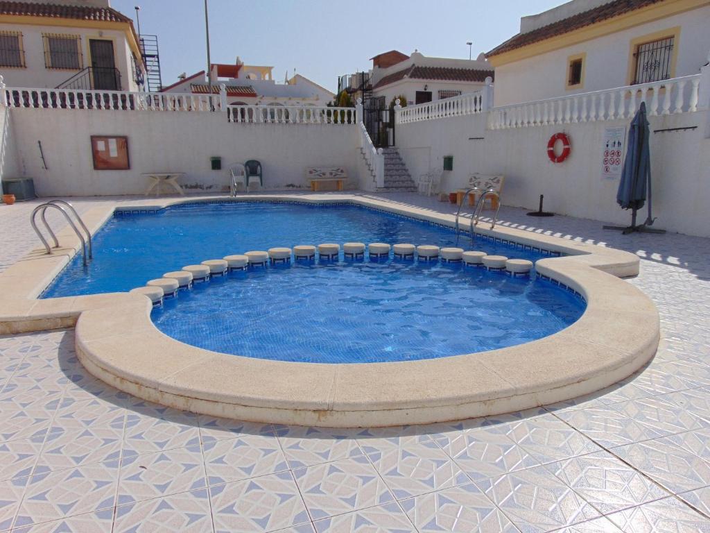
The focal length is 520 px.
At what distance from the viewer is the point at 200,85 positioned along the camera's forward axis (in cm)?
3769

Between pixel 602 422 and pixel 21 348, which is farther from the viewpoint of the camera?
pixel 21 348

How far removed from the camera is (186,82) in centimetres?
3884

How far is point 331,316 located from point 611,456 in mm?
4003

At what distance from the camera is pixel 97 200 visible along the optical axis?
53.0ft

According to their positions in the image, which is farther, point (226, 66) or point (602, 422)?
point (226, 66)

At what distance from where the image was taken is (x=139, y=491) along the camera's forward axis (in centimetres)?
259

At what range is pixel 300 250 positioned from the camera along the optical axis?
9.09 m

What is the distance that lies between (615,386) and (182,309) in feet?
16.3

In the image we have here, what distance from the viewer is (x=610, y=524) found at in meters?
2.35

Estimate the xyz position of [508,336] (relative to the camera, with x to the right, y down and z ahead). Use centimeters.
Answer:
(171, 78, 582)

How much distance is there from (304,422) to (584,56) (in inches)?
662

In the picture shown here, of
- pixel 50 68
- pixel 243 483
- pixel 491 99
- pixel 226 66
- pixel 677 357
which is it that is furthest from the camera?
pixel 226 66

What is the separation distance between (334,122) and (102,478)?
62.3 ft

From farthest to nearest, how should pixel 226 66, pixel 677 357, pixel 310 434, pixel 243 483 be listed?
pixel 226 66, pixel 677 357, pixel 310 434, pixel 243 483

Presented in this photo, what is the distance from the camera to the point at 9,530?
232 centimetres

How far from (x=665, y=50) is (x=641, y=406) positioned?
13753 mm

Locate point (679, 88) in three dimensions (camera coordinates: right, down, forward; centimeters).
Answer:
(589, -323, 949)

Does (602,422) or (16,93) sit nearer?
(602,422)

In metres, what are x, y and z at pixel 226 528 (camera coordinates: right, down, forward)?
(-0.58, 1.17, 2.34)

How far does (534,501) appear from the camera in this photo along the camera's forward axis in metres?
2.51

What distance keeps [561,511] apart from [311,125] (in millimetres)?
18942

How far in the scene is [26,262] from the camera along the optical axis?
7324 millimetres
